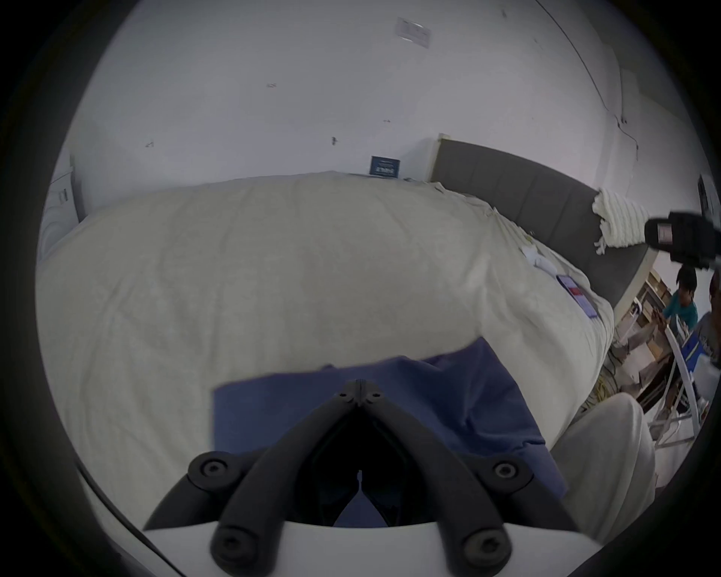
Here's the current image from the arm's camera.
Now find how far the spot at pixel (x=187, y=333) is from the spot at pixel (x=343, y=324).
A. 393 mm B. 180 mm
B
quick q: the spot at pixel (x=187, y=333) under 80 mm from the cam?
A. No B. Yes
A
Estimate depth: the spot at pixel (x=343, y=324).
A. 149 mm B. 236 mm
B
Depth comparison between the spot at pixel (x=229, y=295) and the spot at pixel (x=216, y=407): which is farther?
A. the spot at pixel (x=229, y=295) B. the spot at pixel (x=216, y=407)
A
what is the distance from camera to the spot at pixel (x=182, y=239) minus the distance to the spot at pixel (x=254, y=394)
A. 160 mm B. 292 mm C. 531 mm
A
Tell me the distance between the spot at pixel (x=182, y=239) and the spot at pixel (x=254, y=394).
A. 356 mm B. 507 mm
A
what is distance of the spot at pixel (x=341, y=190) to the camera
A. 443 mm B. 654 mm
B
